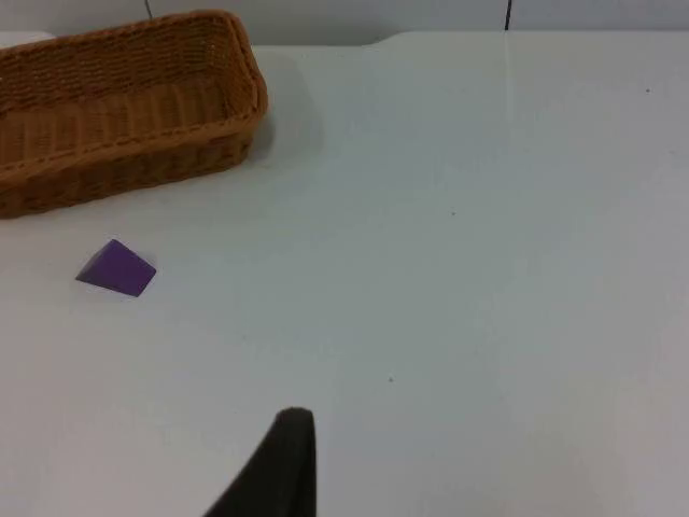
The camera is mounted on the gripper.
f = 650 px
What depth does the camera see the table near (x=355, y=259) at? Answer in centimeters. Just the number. 52.2
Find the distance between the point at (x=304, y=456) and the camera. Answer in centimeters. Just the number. 9.5
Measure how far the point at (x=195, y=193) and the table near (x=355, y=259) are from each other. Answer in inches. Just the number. 6.6
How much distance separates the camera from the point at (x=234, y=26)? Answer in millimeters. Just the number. 644
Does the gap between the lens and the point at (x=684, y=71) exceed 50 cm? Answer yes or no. yes
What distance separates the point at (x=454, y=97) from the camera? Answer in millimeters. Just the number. 659
